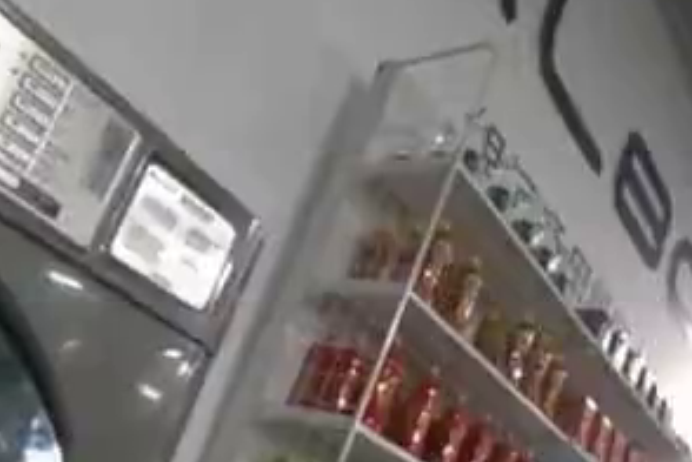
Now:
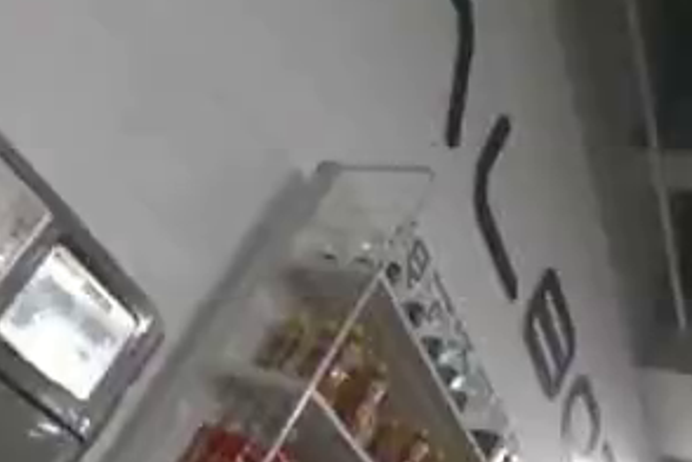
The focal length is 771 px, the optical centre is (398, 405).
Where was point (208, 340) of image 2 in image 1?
[301, 260]
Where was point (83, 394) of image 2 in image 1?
[201, 305]
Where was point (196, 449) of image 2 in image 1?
[308, 368]
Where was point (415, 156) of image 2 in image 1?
[474, 35]
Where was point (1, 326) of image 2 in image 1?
[115, 248]
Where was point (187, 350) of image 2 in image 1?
[283, 273]
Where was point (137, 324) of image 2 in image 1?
[237, 231]
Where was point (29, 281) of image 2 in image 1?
[132, 201]
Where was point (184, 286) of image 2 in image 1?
[270, 212]
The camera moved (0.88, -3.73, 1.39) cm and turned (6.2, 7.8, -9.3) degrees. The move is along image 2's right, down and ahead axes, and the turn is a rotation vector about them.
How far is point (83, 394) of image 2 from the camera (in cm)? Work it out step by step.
In image 1: (201, 305)
Lens distortion: small
Without the rotation = (201, 305) rotated by (-6.2, -7.8, 9.3) degrees = (101, 346)
Shift in y = 346 - 394 = -48 px
Pixels from centre = 346 - 405 = -59 px
Depth = (focal length × move down - pixels from centre × move ahead) / shift = (771 × (-3.73) - (-59) × 1.39) / (-48) = (-2875.83 - (-82.01)) / (-48) = -2793.82 / (-48) = 58.2 cm
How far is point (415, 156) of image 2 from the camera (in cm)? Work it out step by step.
In image 1: (474, 35)
Lens distortion: small
Without the rotation = (474, 35) rotated by (-6.2, -7.8, 9.3) degrees = (417, 143)
Shift in y = 143 - 156 = -13 px
Pixels from centre = 143 - 405 = -262 px
Depth = (focal length × move down - pixels from centre × move ahead) / shift = (771 × (-3.73) - (-262) × 1.39) / (-13) = (-2875.83 - (-364.18)) / (-13) = -2511.65 / (-13) = 193.2 cm
